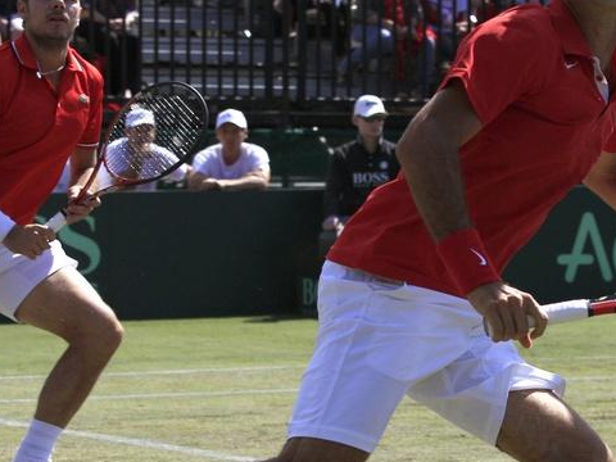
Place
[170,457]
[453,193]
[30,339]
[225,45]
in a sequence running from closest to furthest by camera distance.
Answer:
[453,193]
[170,457]
[30,339]
[225,45]

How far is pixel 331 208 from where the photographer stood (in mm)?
16967

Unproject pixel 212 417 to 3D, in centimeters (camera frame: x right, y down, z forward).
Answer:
(-49, 95, 1109)

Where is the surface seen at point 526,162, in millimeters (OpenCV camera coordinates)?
(510, -160, 5092)

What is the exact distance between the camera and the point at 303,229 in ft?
57.5

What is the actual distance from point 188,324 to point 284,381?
12.8 ft

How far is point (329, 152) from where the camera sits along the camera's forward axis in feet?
62.8

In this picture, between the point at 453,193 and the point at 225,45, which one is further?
the point at 225,45

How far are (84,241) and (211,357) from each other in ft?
9.09

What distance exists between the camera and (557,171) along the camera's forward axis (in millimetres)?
5158

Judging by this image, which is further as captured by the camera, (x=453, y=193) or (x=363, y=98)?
(x=363, y=98)

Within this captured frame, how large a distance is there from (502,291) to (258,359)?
9.44 metres

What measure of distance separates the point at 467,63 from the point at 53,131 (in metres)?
3.59

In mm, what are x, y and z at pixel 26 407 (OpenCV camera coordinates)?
(-1503, 941, 11628)

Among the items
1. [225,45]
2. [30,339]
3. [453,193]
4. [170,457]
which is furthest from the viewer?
[225,45]

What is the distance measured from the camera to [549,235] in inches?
705

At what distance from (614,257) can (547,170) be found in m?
13.2

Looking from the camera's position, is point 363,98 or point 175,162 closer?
point 175,162

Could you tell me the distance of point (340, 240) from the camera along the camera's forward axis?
17.0ft

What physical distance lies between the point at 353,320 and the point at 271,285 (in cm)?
1241

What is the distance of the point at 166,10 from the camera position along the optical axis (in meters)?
18.7

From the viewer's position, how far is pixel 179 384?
12.7 meters

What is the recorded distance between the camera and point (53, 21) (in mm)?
8117
